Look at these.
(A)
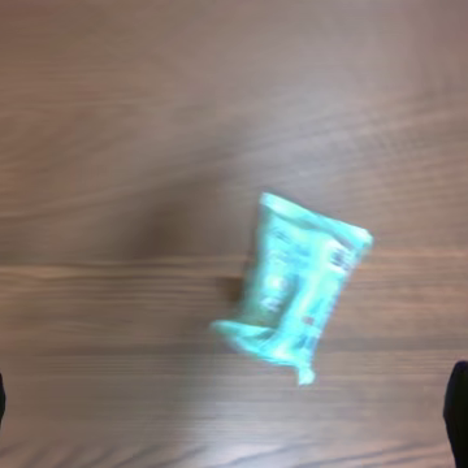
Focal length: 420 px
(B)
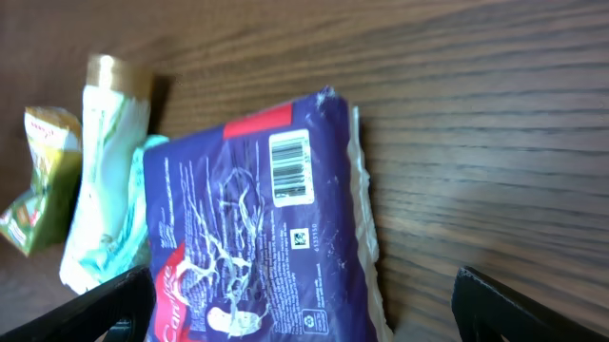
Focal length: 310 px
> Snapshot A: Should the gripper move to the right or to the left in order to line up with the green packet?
Right.
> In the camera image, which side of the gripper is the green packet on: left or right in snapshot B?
Left.
